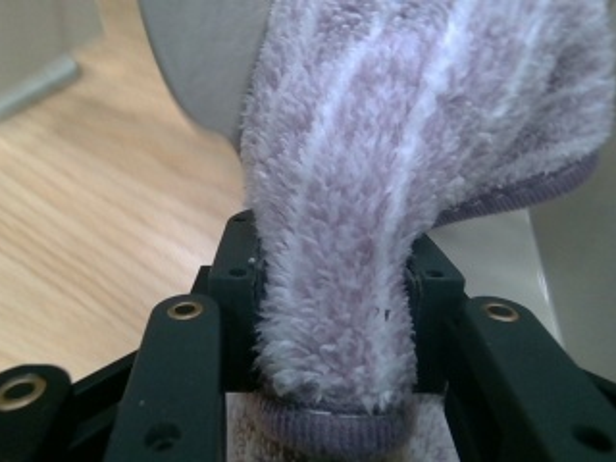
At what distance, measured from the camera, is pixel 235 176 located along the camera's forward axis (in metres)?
0.178

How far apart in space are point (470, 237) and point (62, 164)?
173 mm

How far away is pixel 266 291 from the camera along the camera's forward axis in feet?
0.268

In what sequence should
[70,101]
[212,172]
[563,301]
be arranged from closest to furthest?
[563,301], [212,172], [70,101]

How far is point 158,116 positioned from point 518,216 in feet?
0.543

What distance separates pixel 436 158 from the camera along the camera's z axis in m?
0.086

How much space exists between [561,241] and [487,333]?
0.112m

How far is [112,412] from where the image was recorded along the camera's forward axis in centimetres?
6.3

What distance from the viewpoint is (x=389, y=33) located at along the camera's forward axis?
3.36 inches

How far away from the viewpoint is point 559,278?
0.155m

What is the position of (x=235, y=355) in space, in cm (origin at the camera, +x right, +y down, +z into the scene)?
(-1.3, 2.3, 7.7)

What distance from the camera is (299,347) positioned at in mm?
76

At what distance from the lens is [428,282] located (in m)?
0.077

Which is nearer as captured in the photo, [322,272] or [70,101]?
[322,272]

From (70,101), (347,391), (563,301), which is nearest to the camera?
(347,391)

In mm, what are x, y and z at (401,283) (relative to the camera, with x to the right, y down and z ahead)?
(18, 10, 82)

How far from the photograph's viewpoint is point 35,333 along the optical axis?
0.434 ft

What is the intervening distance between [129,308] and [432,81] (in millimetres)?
117

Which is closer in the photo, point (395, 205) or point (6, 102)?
point (395, 205)

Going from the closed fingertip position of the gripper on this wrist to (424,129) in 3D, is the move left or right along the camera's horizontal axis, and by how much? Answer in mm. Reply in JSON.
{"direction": "right", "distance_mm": 21}

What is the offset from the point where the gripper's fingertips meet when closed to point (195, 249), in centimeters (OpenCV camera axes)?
(-4.5, 0.0, 4.3)

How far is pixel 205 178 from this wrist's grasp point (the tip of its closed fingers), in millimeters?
83

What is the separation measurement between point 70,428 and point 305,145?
62 mm

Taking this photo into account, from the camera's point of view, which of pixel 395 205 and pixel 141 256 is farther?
pixel 141 256

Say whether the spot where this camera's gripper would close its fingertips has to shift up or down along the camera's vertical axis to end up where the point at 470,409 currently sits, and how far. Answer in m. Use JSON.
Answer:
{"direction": "down", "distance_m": 0.021}

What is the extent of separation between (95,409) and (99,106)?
174mm

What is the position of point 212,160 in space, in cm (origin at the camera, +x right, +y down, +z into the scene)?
(-4.2, -3.1, 18.2)
